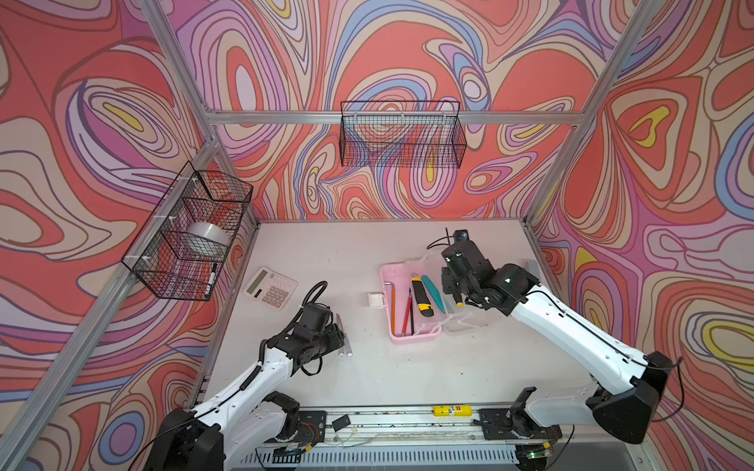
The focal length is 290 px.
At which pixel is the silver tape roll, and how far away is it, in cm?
(205, 233), 75.0 cm
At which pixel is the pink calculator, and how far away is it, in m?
(268, 286), 0.999 m
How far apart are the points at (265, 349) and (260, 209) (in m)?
0.803
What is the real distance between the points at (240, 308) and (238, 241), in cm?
31.7
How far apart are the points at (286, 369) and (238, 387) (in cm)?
9.9
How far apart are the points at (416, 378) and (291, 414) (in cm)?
35.4
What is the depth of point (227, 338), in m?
0.914
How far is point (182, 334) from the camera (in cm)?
82.1
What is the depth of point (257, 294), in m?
0.977
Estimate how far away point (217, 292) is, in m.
1.003
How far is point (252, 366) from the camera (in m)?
0.532
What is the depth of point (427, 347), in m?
0.891
